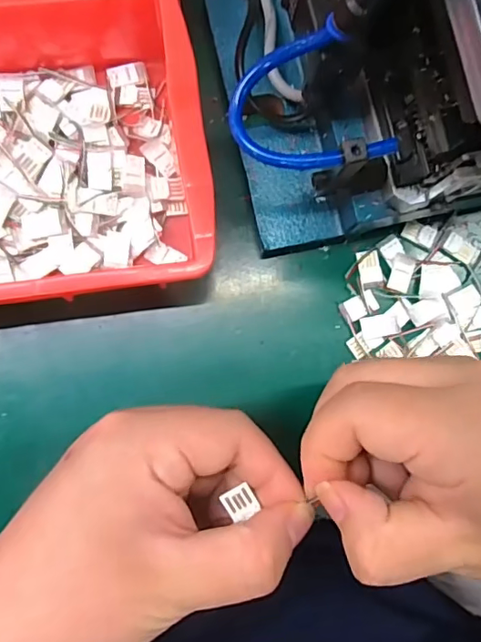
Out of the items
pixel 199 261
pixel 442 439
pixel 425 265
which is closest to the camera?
pixel 442 439

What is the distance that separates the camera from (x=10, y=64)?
0.265 meters

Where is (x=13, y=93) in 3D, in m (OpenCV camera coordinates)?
(-0.111, -0.112, 0.259)

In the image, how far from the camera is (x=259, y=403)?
0.915 ft

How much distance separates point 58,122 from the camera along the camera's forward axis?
0.268 m

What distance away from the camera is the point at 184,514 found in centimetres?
19.3

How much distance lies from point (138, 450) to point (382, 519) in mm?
84

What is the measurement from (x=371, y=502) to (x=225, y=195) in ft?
0.567

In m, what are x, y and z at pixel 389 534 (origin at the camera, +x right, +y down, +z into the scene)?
(0.048, 0.068, 0.172)

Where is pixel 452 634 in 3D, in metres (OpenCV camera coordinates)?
(0.132, 0.194, 0.333)

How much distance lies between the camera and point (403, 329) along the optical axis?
0.281 meters

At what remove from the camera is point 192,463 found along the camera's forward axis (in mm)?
188

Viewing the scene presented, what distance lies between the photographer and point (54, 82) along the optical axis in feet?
0.873

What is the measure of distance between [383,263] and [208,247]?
0.362 ft

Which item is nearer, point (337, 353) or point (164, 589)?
point (164, 589)

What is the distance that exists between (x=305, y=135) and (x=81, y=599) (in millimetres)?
226

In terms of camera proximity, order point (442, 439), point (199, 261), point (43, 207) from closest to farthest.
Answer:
point (442, 439)
point (199, 261)
point (43, 207)

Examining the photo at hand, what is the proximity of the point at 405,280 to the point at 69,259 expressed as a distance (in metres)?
0.175

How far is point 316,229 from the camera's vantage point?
27.1 centimetres

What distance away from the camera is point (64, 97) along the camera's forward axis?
0.268 m

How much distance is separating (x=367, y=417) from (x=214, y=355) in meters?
0.118

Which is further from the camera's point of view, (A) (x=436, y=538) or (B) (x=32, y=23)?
(B) (x=32, y=23)

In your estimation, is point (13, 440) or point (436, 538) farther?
point (13, 440)
